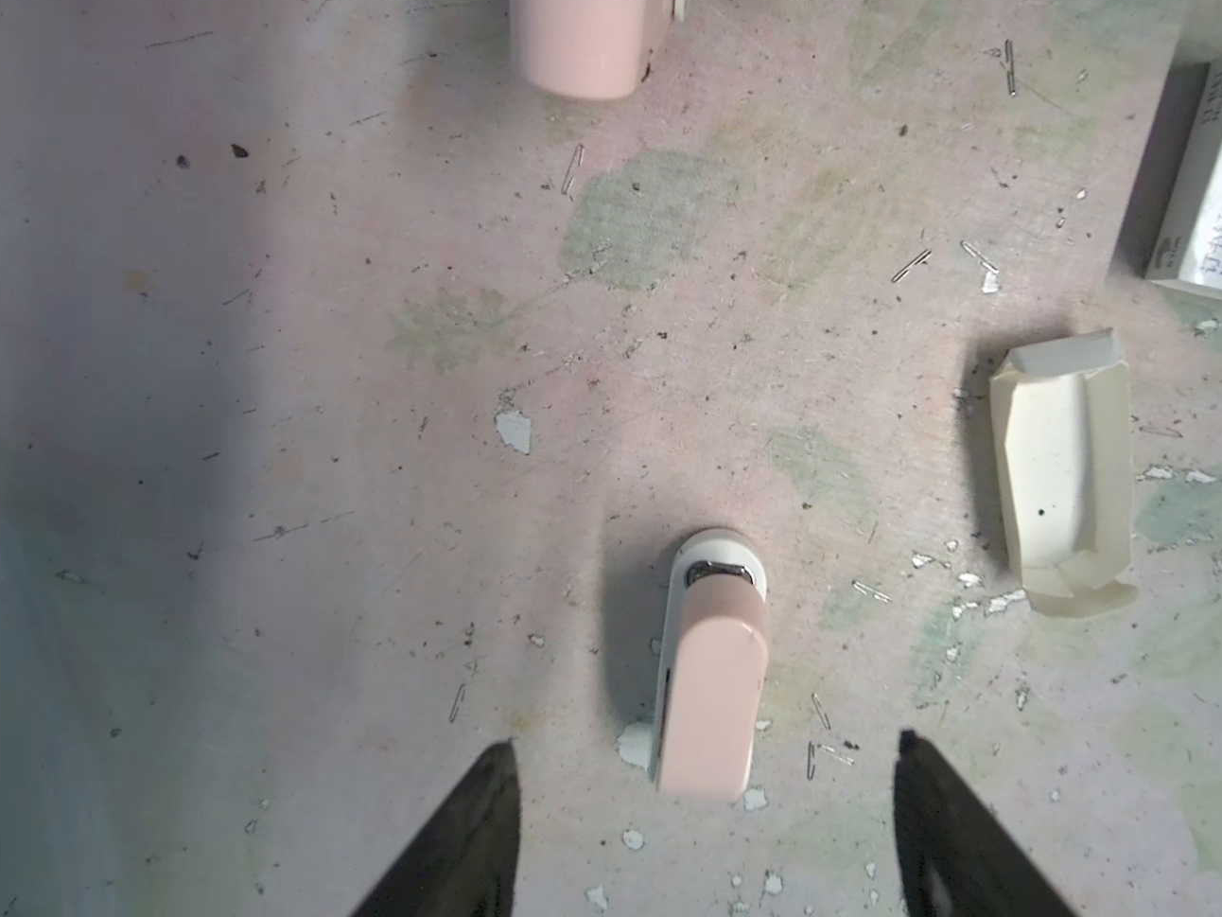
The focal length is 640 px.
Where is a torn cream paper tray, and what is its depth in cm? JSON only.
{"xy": [1061, 470], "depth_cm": 18.2}
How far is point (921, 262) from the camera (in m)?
0.17
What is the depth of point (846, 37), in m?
0.16
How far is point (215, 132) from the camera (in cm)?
16.3
